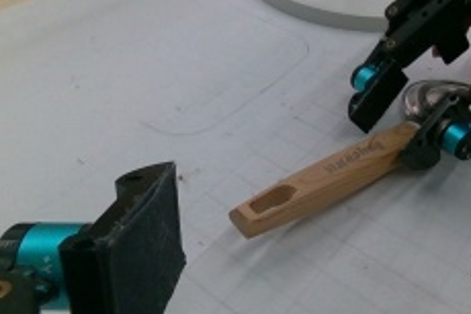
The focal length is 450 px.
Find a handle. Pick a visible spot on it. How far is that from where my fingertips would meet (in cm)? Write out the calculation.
Where the fingertips would meet: pixel (322, 199), depth ≈ 11.4 cm
Handle: pixel (340, 175), depth ≈ 21.2 cm
Forward = object depth - fingertip depth = 21.2 - 11.4 = 9.8 cm
Right of the fingertips ≈ 1.7 cm
Down from the fingertips ≈ -0.5 cm
Total distance = √(forward² + right² + down²) = √(9.8² + 1.7² + (-0.5)²) = 10.0 cm
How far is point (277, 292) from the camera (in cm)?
19.3
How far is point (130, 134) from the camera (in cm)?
25.8
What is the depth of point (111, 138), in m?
0.26
